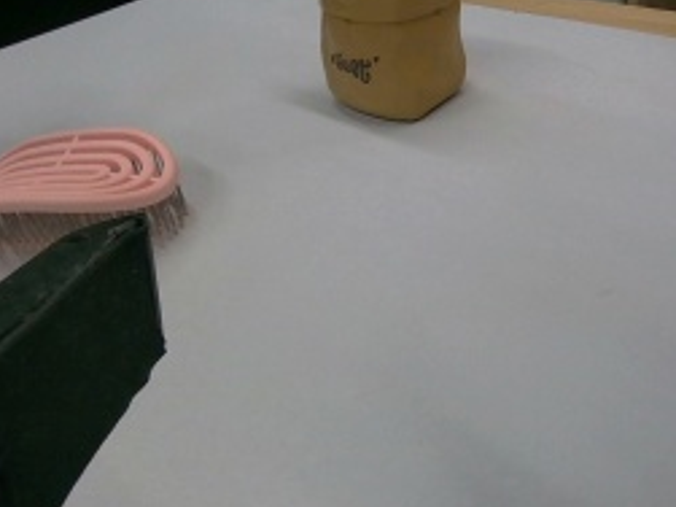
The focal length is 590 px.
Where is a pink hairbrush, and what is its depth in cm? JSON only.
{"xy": [79, 176], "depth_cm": 26.6}
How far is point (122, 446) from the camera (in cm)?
18.6
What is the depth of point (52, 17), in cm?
118.5
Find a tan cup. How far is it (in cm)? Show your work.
Pixel: (391, 52)
Edges: (321, 33), (459, 33)
Span in the image = 459 - 321 = 138 px
Physical span ~ 7.5 cm
Depth = focal length * physical span / span in the image = 590 * 7.5 / 138 = 32.1 cm
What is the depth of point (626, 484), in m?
0.154
